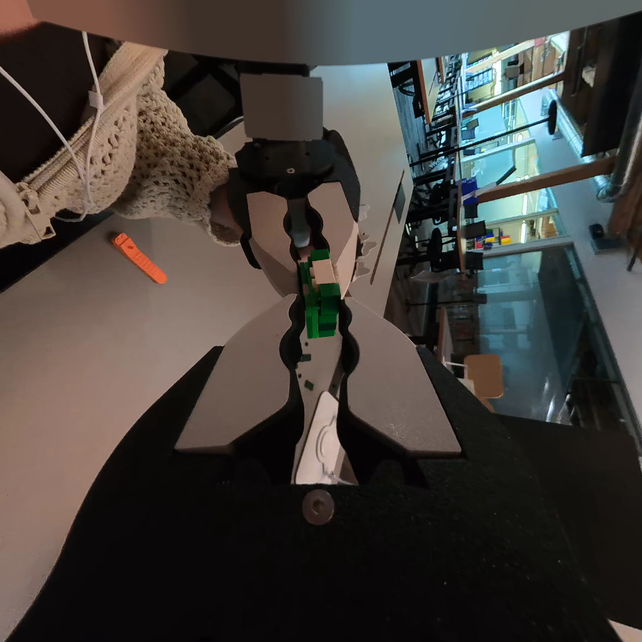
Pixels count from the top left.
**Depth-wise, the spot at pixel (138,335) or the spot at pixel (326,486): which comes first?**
The spot at pixel (326,486) is closer.

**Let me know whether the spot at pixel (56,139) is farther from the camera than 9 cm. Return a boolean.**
true

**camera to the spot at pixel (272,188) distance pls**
Its depth is about 19.3 cm.

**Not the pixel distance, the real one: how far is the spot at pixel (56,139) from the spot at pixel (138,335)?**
It's about 23.0 cm.

